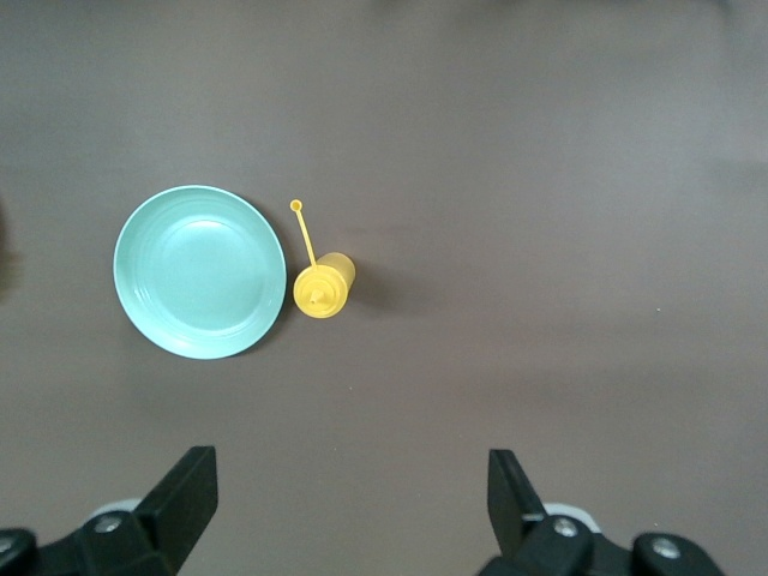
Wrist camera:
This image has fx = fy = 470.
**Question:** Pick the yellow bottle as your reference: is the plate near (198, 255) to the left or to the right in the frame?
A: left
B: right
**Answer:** A

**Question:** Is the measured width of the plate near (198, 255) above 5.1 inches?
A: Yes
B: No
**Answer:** A

